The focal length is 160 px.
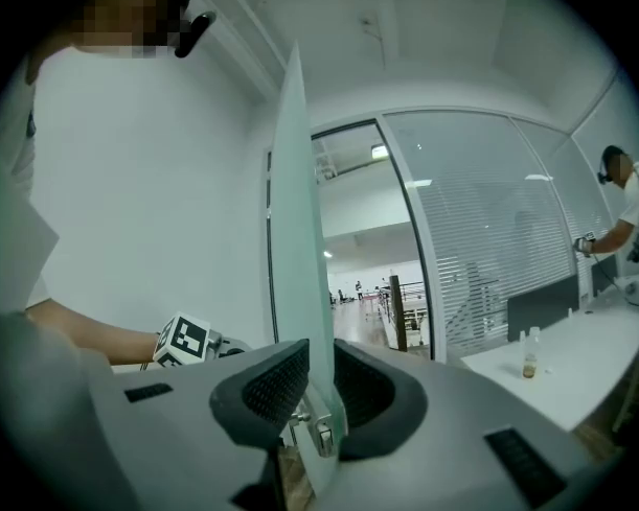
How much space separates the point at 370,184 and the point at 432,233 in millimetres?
1807

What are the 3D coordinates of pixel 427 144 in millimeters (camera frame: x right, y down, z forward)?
(662, -693, 755)

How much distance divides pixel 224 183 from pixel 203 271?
2.193 feet

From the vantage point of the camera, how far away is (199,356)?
0.168 m

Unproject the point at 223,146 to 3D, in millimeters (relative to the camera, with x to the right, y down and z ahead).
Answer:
(-767, -877, 1018)

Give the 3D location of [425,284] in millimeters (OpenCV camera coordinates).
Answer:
(514, 139, 677)

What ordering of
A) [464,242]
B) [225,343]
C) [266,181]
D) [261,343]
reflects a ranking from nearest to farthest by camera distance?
[225,343], [464,242], [261,343], [266,181]

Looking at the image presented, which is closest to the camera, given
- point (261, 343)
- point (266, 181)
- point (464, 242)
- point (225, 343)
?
point (225, 343)

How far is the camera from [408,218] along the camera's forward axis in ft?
2.502

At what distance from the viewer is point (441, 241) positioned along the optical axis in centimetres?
67.0

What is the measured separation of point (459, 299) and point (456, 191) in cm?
57.1

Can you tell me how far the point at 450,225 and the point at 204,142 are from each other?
1623 millimetres

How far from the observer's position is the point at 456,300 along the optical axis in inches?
23.69

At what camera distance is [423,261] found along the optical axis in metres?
0.692

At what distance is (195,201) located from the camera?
0.787 m

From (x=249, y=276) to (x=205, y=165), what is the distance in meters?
0.825

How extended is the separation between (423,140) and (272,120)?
4.352 ft

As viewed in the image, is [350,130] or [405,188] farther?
[350,130]

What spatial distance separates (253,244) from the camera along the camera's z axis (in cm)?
101.6

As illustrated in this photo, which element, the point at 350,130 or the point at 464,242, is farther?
the point at 350,130

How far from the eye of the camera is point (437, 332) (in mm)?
588

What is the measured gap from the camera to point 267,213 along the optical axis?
1.026 m

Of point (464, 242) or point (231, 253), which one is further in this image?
point (231, 253)
